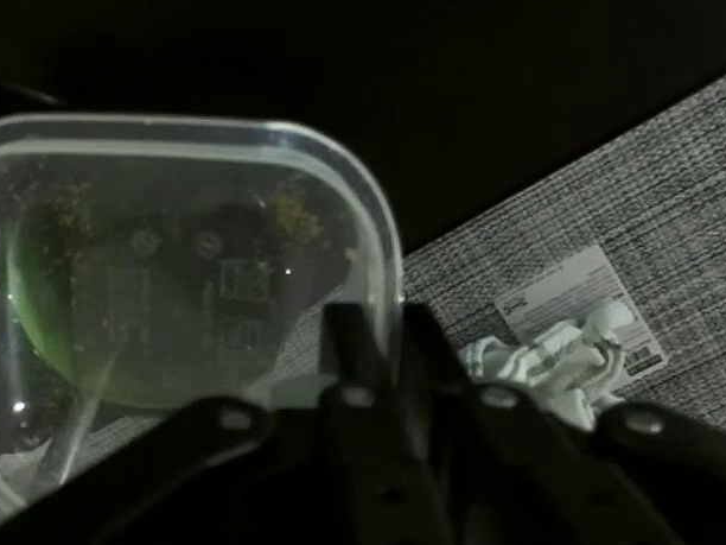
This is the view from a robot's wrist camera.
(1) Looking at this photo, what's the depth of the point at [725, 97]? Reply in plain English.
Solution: That's 13.2 in.
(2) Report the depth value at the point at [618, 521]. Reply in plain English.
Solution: Roughly 3.9 in.
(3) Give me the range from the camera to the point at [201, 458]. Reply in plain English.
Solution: 4.3 in, roughly.
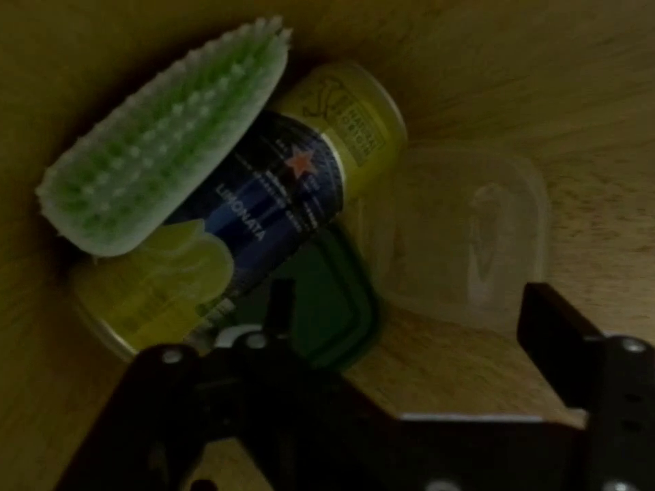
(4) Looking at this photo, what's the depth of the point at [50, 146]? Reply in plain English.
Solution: That's 6.3 in.
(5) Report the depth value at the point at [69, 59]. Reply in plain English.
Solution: Roughly 5.7 in.
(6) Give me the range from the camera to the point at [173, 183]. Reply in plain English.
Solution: 6.7 in, roughly.
